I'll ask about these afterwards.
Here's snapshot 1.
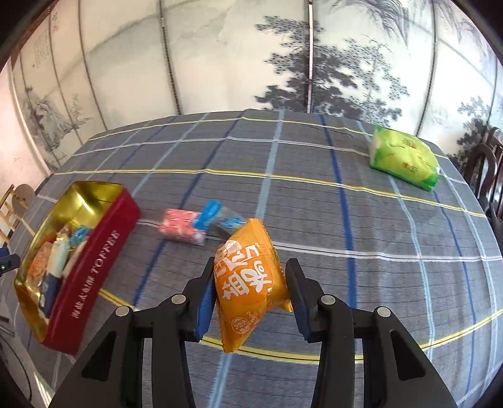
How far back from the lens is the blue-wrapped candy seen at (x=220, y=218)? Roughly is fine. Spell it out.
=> twenty centimetres
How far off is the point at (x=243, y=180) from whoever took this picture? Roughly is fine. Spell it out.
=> twenty-seven centimetres
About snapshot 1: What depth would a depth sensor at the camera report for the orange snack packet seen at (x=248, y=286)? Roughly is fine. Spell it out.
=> nine centimetres
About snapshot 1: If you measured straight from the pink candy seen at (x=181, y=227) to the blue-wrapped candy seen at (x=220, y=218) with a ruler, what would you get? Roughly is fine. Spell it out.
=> four centimetres
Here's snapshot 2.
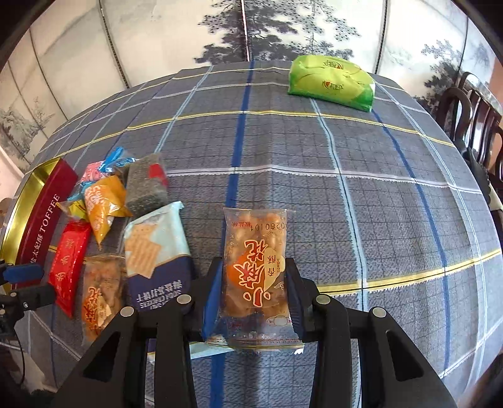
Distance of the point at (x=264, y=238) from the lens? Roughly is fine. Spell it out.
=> eleven centimetres
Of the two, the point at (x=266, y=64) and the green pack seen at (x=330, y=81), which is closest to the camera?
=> the green pack seen at (x=330, y=81)
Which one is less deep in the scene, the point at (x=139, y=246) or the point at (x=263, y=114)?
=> the point at (x=139, y=246)
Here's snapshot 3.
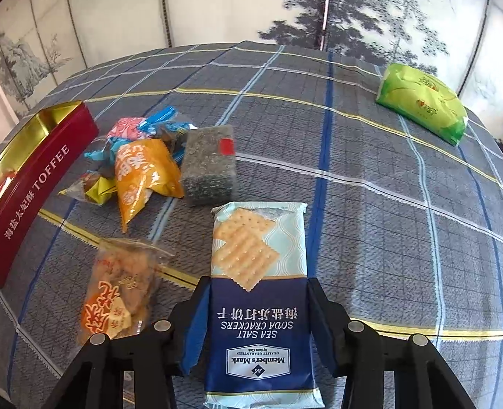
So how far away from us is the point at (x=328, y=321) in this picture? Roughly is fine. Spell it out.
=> eight centimetres
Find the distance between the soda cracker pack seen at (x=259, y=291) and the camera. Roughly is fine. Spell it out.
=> eleven centimetres
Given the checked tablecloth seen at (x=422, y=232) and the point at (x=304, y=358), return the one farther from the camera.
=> the checked tablecloth seen at (x=422, y=232)
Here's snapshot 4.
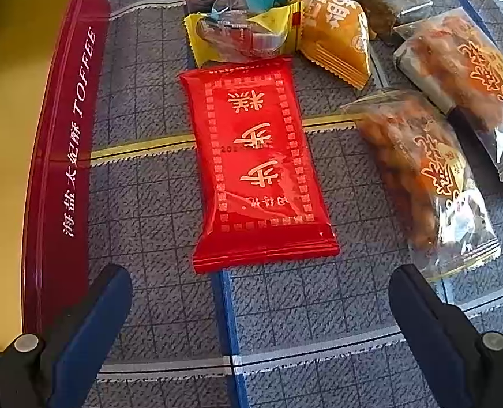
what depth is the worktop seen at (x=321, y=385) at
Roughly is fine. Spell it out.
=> fourteen centimetres
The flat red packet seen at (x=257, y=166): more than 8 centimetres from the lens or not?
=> yes
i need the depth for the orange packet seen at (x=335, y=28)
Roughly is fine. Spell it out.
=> sixteen centimetres
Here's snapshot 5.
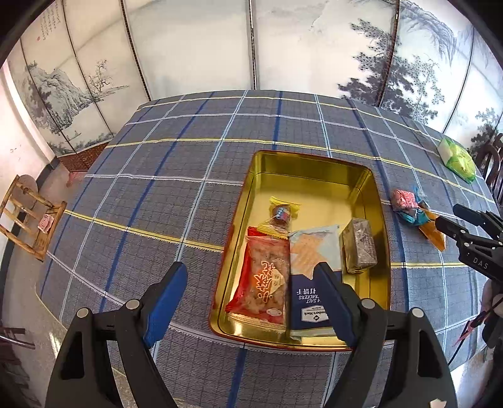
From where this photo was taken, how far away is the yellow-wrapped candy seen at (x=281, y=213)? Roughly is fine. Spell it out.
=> twenty-three centimetres
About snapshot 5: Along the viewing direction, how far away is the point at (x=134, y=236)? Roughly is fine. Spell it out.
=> twenty-five centimetres
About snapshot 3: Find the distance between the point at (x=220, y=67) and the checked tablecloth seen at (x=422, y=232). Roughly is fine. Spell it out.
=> thirty-six centimetres
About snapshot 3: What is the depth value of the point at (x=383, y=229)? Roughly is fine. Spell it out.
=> fourteen centimetres
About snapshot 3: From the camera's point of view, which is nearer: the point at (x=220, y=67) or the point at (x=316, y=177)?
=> the point at (x=316, y=177)
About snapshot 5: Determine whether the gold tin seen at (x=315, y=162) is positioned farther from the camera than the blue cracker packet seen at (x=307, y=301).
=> yes
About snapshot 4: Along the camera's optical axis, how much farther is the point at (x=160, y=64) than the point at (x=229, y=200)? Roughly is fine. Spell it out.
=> four centimetres
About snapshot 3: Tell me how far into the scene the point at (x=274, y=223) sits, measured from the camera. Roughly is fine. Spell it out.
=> thirteen centimetres
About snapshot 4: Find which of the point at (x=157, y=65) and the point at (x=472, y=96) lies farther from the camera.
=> the point at (x=157, y=65)
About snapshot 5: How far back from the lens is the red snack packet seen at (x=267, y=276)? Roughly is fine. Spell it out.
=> eighteen centimetres
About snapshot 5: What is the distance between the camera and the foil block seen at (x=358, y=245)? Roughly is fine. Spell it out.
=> nineteen centimetres
